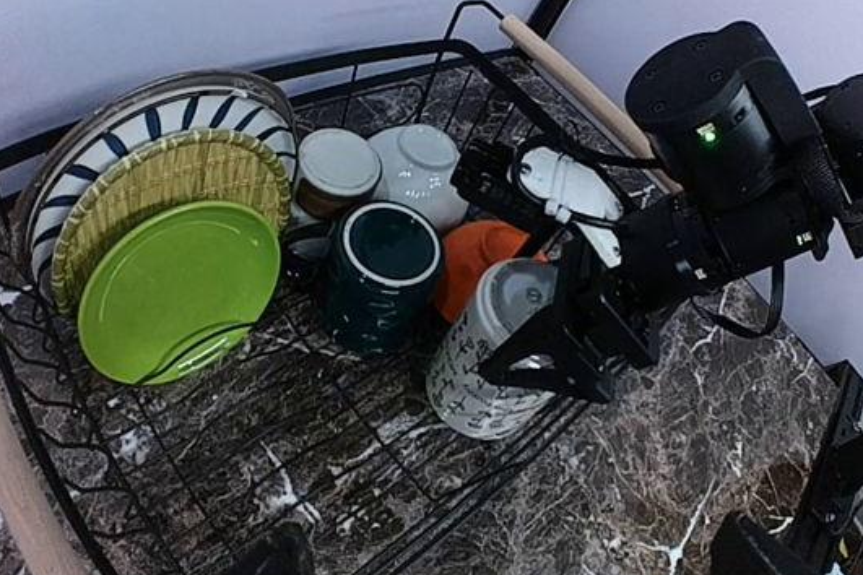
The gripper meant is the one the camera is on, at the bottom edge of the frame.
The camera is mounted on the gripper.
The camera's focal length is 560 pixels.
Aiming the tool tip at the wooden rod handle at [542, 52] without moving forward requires three centimetres right and six centimetres up.
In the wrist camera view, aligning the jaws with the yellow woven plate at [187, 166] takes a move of nineteen centimetres left and two centimetres up.
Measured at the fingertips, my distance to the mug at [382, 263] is twenty-nine centimetres.
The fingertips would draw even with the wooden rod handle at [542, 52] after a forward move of forty-two centimetres.
